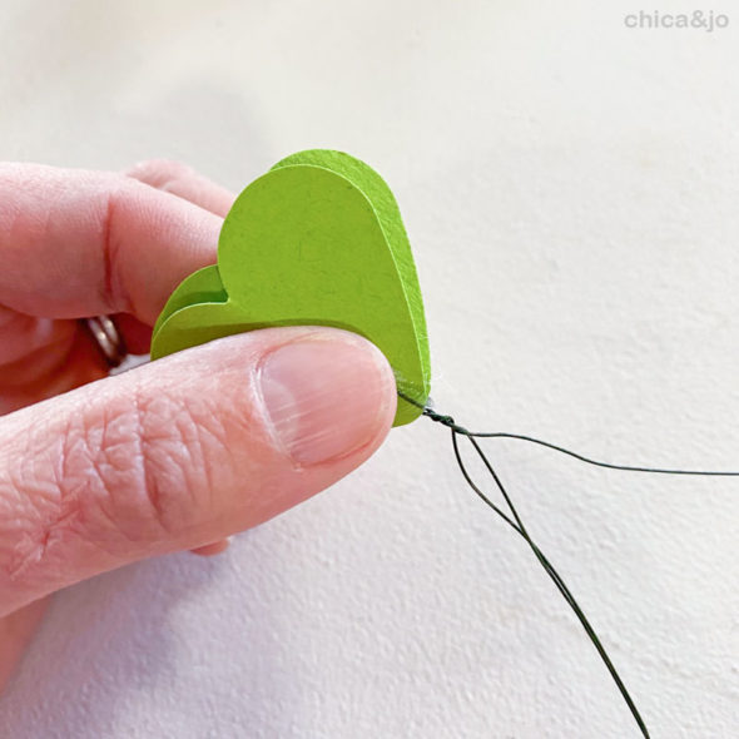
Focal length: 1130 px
distance the gold ring located at (107, 340) to the green paper heart located at (312, 269): 57 mm.
